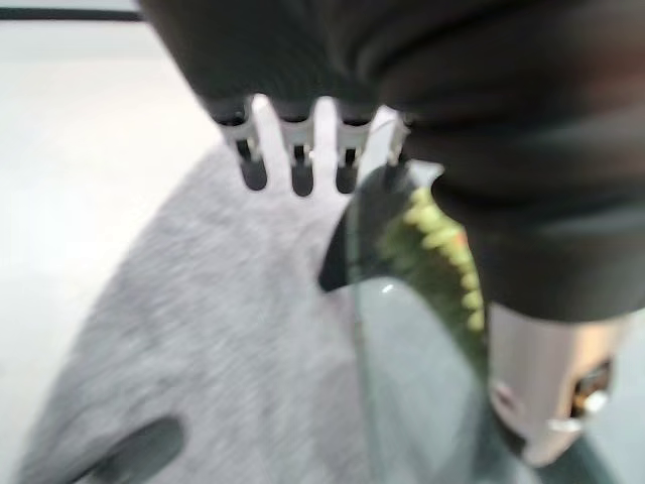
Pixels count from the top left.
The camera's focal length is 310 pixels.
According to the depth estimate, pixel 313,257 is 780 mm from the camera.
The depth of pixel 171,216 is 695 mm.
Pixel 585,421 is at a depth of 64 mm.
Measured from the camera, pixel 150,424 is 511 mm away.
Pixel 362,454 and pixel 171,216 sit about 629 mm from each other.
